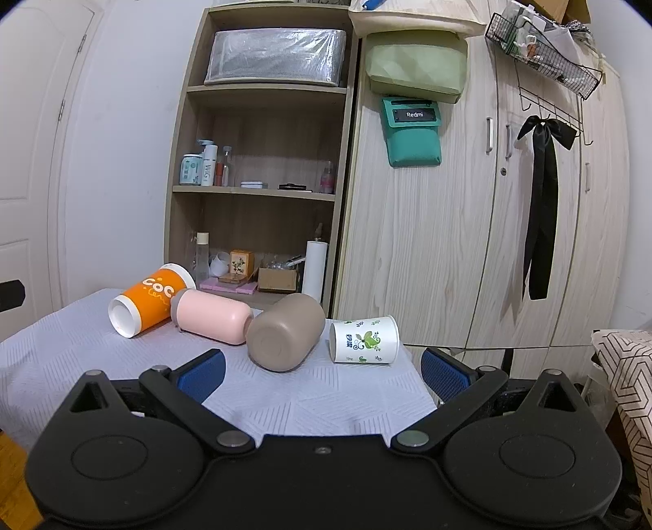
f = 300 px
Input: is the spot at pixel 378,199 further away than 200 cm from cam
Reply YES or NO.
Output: NO.
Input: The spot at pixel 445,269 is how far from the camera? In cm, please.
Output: Roughly 76.5 cm.
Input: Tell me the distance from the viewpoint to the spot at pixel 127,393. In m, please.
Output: Maybe 0.076 m.
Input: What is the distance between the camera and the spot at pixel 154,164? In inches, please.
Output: Its depth is about 43.1 in.
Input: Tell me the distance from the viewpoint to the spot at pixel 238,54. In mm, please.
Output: About 669 mm from the camera.
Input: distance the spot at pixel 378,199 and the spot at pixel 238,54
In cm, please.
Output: Straight line: 59.3 cm.
